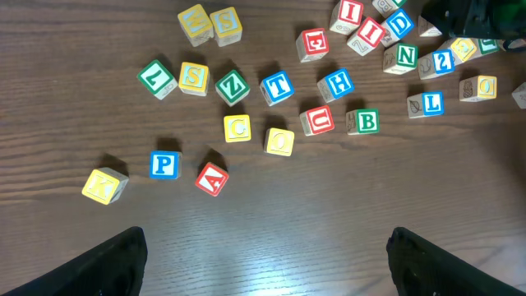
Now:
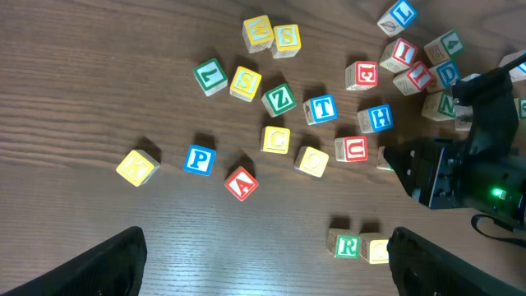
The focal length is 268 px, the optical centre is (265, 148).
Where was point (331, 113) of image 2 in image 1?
[287, 90]
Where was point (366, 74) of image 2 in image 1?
[316, 42]
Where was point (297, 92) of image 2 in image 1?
[251, 76]
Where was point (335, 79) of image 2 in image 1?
[287, 54]
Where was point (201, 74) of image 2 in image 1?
[146, 78]
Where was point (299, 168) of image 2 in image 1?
[267, 151]
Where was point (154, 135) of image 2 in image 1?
[116, 149]
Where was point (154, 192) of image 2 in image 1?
[129, 206]
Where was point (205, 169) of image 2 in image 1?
[171, 173]
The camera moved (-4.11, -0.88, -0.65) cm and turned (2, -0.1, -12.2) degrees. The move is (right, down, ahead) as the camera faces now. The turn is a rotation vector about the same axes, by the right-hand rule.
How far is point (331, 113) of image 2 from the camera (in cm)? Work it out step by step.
Same point in image 1: (287, 90)
Lens distortion: small
With the camera's turn undone = (287, 90) rotated by (-2, 0.1, 12.2) degrees = (298, 106)
Disparity in x = 298 − 331 = -33 px
Pixels from centre = 298 − 265 = 33 px
Depth = (focal length × move right − pixels from centre × move ahead) ÷ disparity = (268 × (-4.11) − 33 × (-0.65)) ÷ (-33) = (-1101.48 − (-21.45)) ÷ (-33) = -1080.03 ÷ (-33) = 32.7 cm
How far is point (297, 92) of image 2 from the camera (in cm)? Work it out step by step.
Same point in image 1: (251, 76)
Lens distortion: small
With the camera's turn undone = (251, 76) rotated by (-2, 0.1, 12.2) degrees = (266, 85)
Disparity in x = 266 − 297 = -31 px
Pixels from centre = 266 − 265 = 1 px
Depth = (focal length × move right − pixels from centre × move ahead) ÷ disparity = (268 × (-4.11) − 1 × (-0.65)) ÷ (-31) = (-1101.48 − (-0.65)) ÷ (-31) = -1100.83 ÷ (-31) = 35.5 cm
